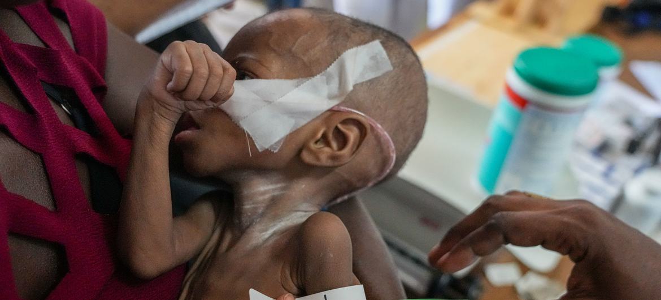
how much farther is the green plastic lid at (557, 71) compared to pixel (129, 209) 24.3 cm.
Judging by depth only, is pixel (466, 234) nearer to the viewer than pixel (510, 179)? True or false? True.
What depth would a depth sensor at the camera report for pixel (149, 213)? 45.8 cm.
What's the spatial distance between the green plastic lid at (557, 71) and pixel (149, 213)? 42.4 cm.
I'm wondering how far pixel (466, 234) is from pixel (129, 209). 25.5 cm.
